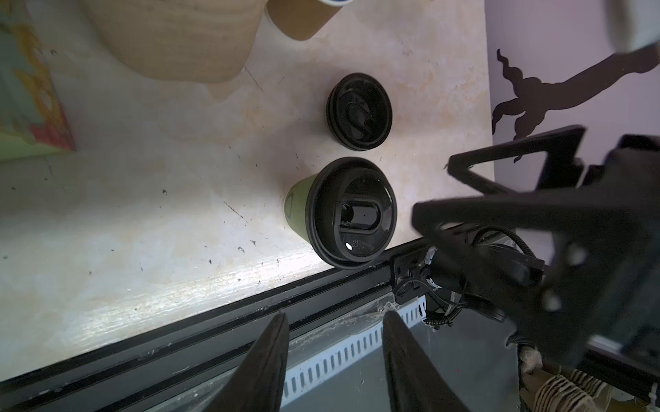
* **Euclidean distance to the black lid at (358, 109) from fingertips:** 27.2 cm.
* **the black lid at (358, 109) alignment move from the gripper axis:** Right by 3.5 cm / up by 4.7 cm.
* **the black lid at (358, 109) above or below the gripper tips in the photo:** Above.
